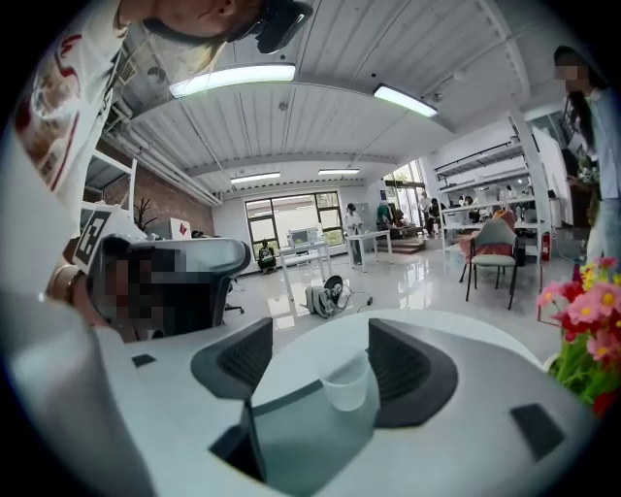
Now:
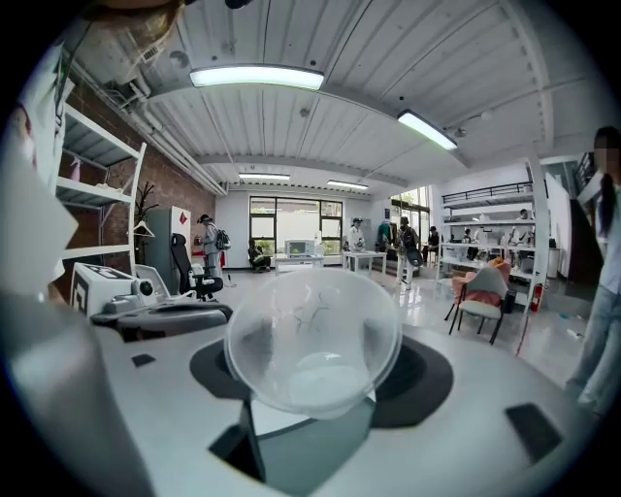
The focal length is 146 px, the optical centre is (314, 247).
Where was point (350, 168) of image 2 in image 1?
[338, 154]
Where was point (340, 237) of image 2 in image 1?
[340, 226]
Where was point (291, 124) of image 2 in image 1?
[272, 121]
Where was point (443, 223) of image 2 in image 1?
[440, 191]
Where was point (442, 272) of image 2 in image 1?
[448, 240]
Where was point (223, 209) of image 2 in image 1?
[221, 218]
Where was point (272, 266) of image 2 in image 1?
[278, 266]
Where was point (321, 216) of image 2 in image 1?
[318, 209]
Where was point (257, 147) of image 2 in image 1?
[243, 149]
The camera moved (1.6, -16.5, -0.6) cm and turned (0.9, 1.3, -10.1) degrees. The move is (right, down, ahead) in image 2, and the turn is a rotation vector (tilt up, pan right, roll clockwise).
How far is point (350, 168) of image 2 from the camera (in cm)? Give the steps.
In image 1: (338, 154)
Lens distortion: too large to triangulate
Depth ~ 344.5 cm
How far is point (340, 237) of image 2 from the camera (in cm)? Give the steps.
In image 1: (340, 226)
Lens distortion: small
Without the rotation = (340, 226) rotated by (-0.9, -1.3, 10.1) degrees = (340, 233)
Parallax in y = 233 - 237 = -4 px, too small to triangulate
Depth ~ 538.6 cm
